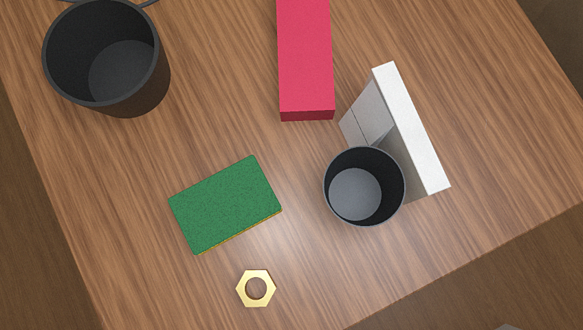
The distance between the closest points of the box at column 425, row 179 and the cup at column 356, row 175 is 0.7 cm.
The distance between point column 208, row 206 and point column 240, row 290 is 9.8 cm.
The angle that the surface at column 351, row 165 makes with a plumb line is 9°.
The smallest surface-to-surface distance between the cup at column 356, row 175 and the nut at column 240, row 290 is 9.8 cm.
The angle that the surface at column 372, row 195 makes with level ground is 0°.
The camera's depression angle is 80°.
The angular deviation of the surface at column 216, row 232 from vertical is 90°.
